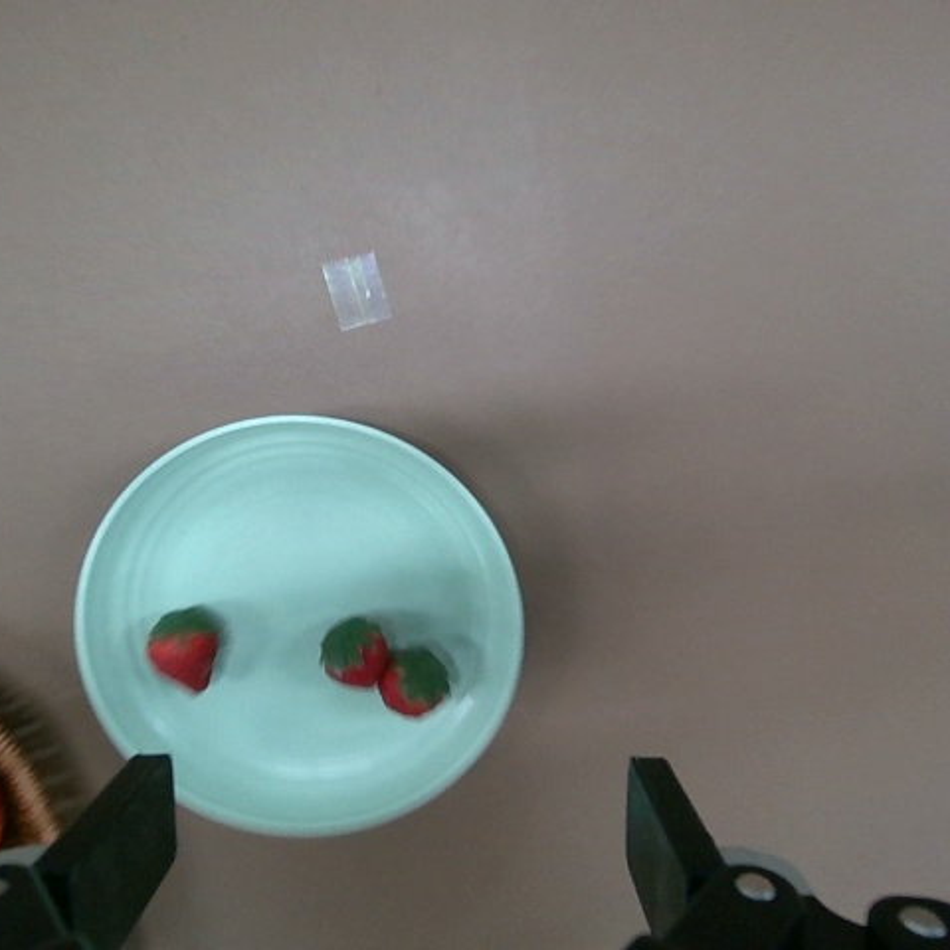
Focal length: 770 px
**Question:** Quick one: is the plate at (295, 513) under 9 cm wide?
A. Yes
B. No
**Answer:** B.

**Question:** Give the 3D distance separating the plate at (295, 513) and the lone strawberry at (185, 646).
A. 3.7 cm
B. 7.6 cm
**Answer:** B.

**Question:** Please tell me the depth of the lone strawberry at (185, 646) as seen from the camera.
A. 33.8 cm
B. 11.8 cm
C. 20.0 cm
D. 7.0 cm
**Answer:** A.

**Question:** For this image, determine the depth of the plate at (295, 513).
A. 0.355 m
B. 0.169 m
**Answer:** A.

